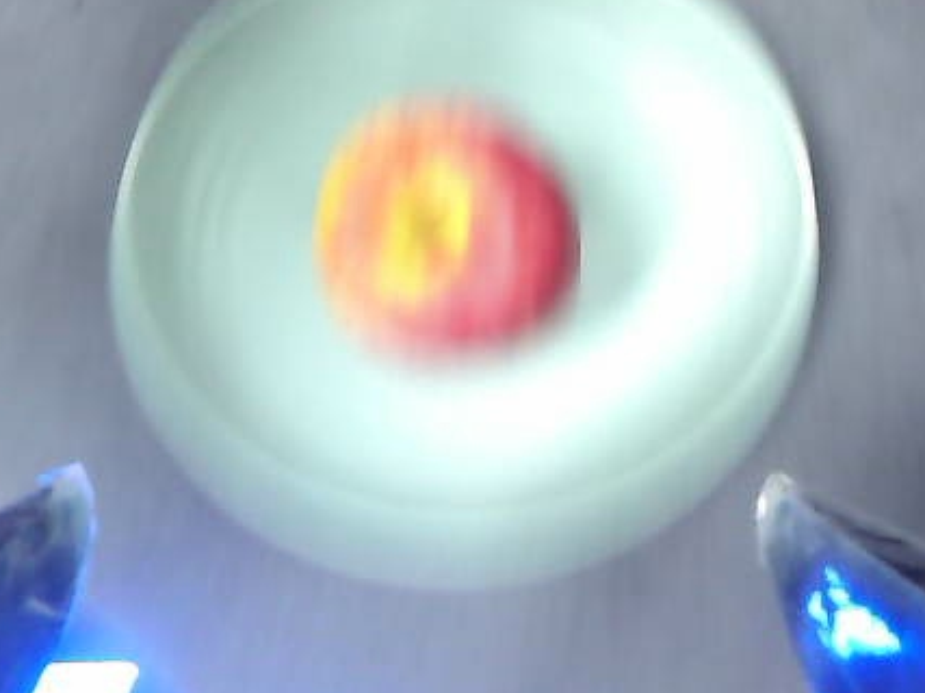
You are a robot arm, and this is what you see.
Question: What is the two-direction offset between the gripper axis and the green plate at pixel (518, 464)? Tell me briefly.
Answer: Go 2.6 centimeters to the right and 7.4 centimeters down.

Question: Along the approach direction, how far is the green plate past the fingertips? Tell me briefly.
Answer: 13.9 centimeters along the approach axis.

